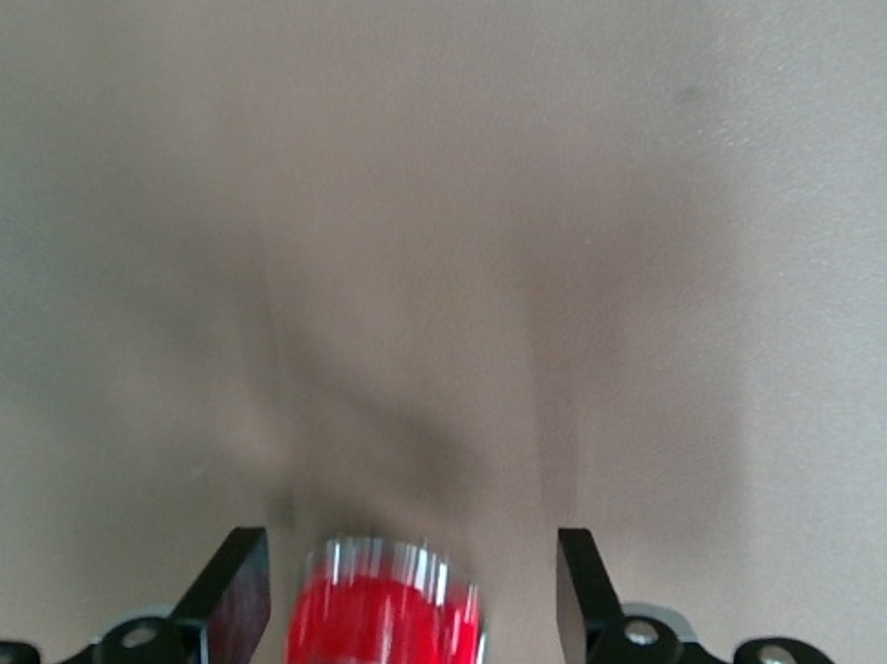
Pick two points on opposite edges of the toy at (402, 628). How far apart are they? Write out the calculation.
Physical span ≈ 4.6 cm
Endpoints: (291, 628), (482, 628)
Apparent span = 482 - 291 = 191 px
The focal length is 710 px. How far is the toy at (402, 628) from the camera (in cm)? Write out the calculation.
Distance from the camera = focal length · physical span / apparent span = 710 · 4.6 / 191 = 17.1 cm
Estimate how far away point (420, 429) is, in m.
0.16
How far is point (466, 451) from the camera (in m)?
0.16
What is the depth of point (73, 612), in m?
0.19
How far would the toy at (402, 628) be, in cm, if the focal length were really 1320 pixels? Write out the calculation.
Distance from the camera = focal length · physical span / apparent span = 1320 · 4.6 / 191 = 31.8 cm
